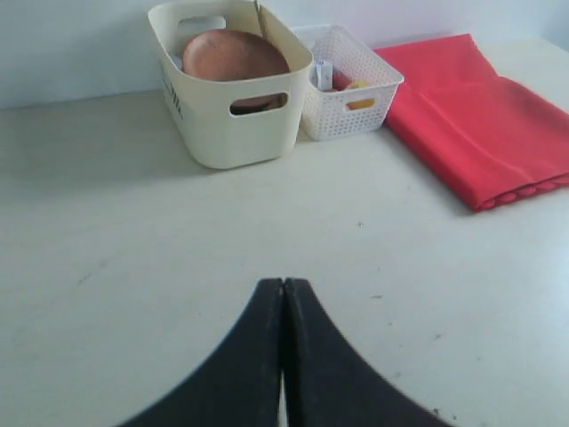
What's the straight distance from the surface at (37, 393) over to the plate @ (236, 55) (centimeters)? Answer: 46.9
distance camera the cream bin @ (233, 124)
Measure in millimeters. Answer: 537
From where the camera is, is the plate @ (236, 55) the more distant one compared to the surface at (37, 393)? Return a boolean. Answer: true
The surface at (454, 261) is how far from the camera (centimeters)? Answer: 50.8
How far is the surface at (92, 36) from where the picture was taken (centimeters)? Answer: 62.9
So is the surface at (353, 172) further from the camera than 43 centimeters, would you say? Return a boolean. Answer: true
